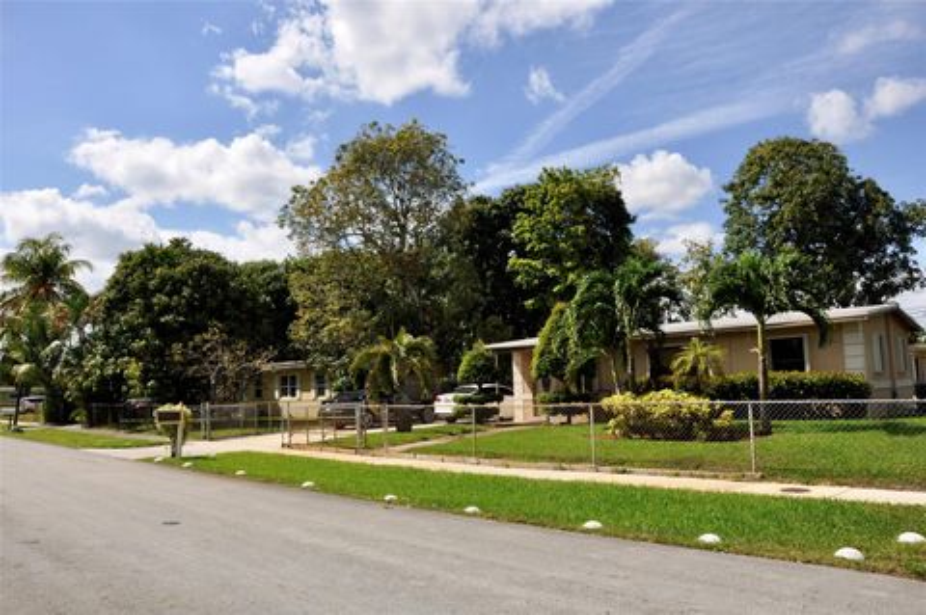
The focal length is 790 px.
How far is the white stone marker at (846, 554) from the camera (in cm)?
770.5
